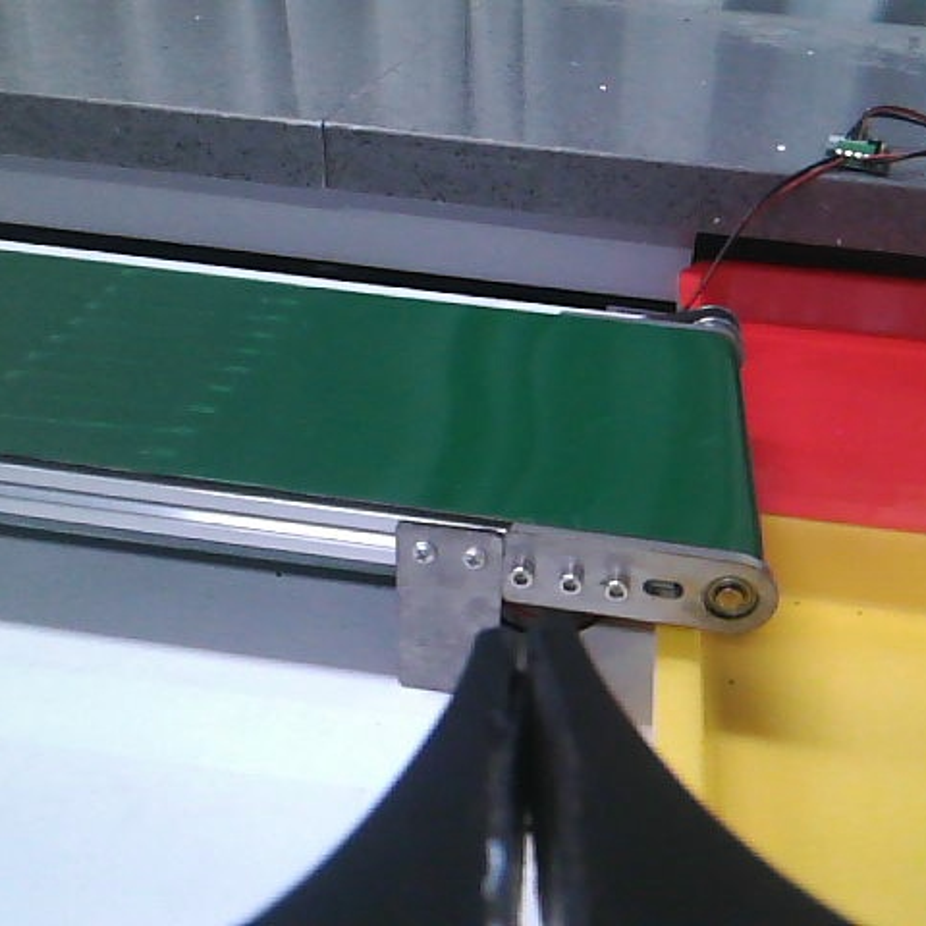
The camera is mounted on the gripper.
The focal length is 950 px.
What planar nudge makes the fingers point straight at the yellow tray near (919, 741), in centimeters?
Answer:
right by 12.6, then down by 12.9
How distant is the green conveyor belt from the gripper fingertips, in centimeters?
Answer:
22.4
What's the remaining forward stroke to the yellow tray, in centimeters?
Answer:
16.0
